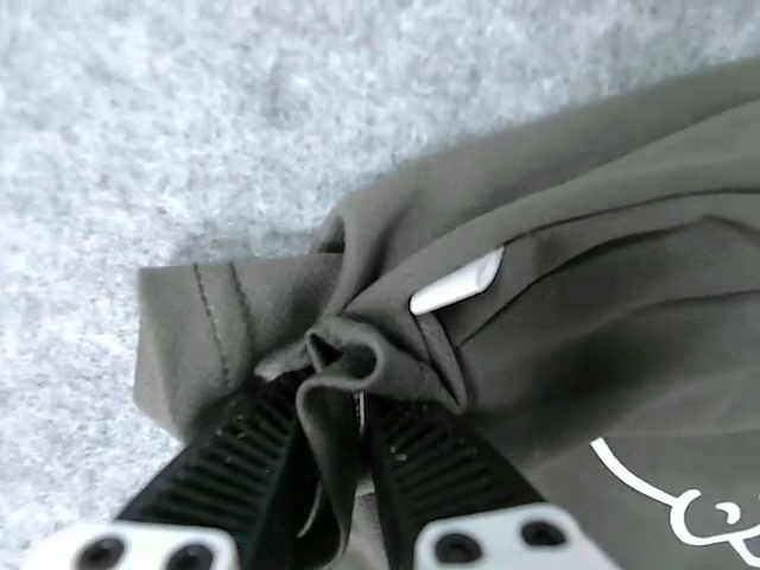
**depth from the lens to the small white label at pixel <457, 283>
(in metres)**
0.117 m

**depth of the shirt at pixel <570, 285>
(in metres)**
0.127 m

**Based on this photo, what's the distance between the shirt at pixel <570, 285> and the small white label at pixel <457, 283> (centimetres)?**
3.0 cm

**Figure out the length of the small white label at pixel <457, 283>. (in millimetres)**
22 mm

